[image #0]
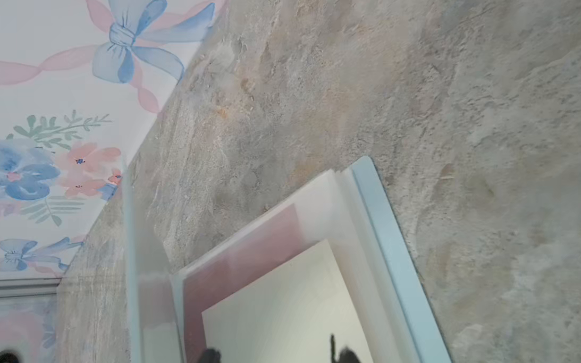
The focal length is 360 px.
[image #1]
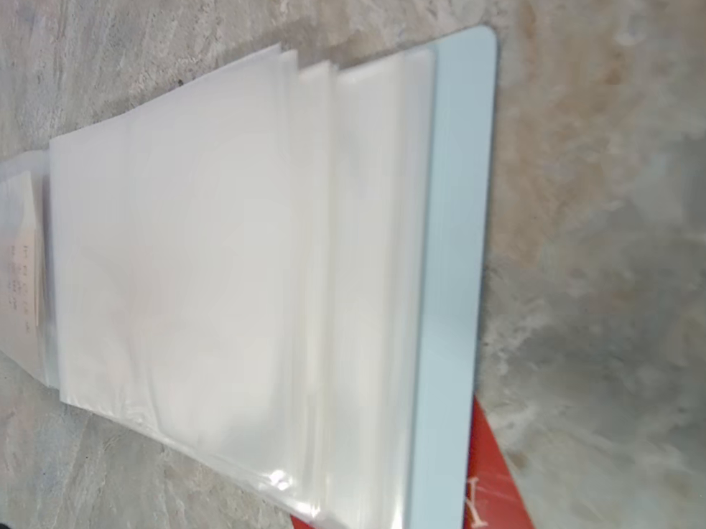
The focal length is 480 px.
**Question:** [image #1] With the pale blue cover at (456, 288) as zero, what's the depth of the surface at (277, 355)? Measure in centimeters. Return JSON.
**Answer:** {"answer_cm": 3.5}

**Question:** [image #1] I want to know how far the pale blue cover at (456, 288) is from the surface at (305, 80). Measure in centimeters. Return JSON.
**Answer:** {"answer_cm": 8.5}

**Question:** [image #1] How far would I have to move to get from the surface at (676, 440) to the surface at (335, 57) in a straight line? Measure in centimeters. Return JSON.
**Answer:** {"answer_cm": 14.0}

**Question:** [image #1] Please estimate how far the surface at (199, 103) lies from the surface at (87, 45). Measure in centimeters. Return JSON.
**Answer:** {"answer_cm": 15.0}

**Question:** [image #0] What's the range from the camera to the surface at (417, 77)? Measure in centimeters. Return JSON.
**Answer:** {"answer_cm": 22.3}

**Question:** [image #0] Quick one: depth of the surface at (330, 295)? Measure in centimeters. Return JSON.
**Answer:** {"answer_cm": 24.4}

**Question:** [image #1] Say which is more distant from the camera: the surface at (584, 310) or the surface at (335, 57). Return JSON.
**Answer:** {"answer": "surface at (335, 57)"}

